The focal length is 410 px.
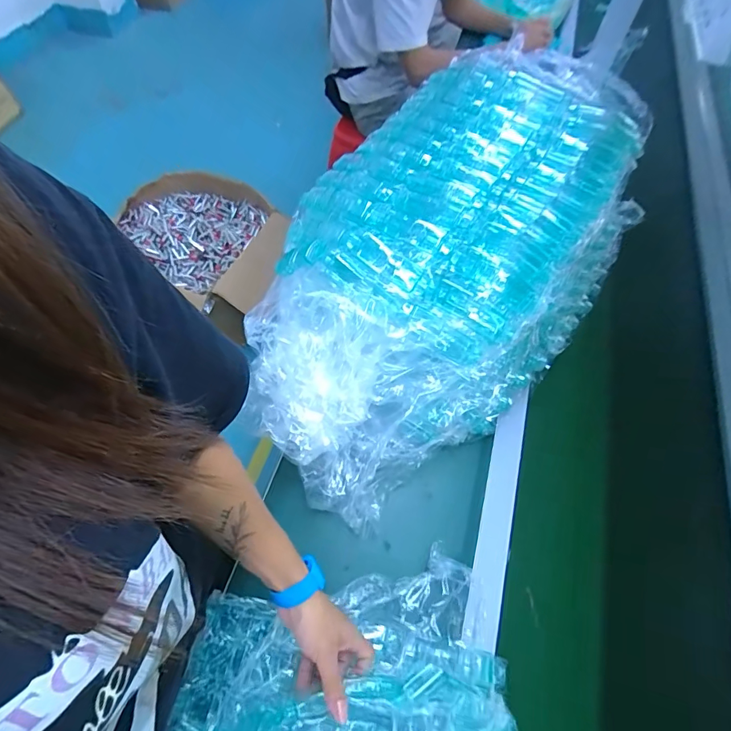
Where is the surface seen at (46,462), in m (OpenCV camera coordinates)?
(-0.121, 0.037, 0.155)

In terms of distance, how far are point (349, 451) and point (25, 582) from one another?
0.417 metres

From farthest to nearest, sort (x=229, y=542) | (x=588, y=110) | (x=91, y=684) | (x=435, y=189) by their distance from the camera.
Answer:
(x=588, y=110) > (x=435, y=189) > (x=229, y=542) > (x=91, y=684)

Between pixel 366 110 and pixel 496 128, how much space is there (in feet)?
3.158

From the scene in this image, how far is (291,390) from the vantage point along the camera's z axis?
0.489 m

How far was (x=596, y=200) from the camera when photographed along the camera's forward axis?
555mm

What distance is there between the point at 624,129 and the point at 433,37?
1.413 meters

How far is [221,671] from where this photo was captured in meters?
0.470

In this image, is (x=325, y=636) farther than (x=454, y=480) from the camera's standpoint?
No

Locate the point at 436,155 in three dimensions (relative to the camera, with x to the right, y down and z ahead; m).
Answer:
(0.106, -0.311, 0.609)

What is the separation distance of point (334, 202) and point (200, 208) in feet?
4.486

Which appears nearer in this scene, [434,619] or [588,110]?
[434,619]

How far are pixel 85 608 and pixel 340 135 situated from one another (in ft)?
5.875

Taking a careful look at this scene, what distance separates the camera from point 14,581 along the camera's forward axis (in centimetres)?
14.7

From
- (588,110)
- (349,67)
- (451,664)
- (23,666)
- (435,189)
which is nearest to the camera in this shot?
(23,666)

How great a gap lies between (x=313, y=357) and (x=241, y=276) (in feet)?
3.858

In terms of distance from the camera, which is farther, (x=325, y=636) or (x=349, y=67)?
(x=349, y=67)

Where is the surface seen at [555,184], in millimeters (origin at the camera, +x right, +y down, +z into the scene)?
(269, -257, 581)

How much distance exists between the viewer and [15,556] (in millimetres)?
148

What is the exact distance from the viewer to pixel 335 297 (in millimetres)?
502

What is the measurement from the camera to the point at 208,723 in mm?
444

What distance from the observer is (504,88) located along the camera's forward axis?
703 millimetres

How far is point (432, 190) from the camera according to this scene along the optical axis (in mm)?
570
